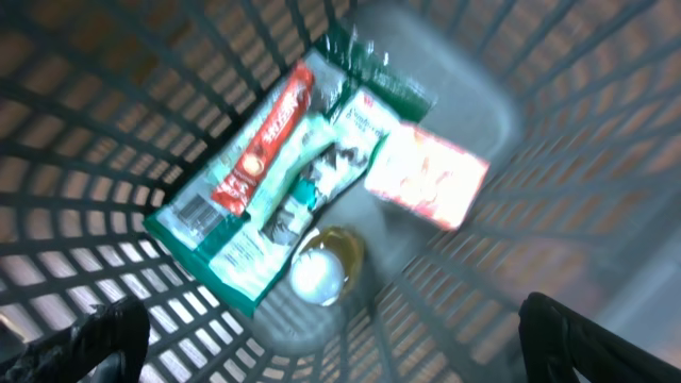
Question: How much distance separates the camera from the surface at (152, 221) (m)? A rough figure will do. Digits only.
Answer: 0.34

Question: Can you see whether the surface at (477, 75) or the surface at (435, 215) is farther from the camera?
Answer: surface at (477, 75)

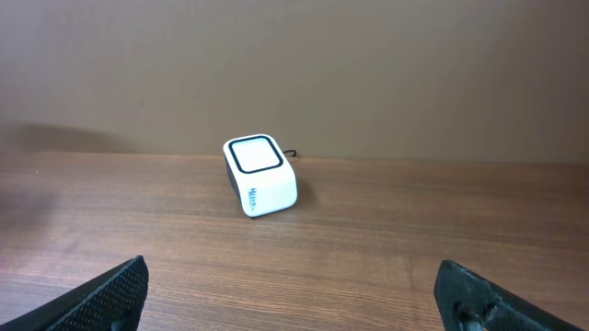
Question: How much distance separates the camera from the surface at (124, 250) (m)? A rough figure will do. Digits only.
Answer: 0.40

Question: Can you see whether the surface at (477, 315) or the surface at (543, 269) is farther from the camera?
Answer: surface at (543, 269)

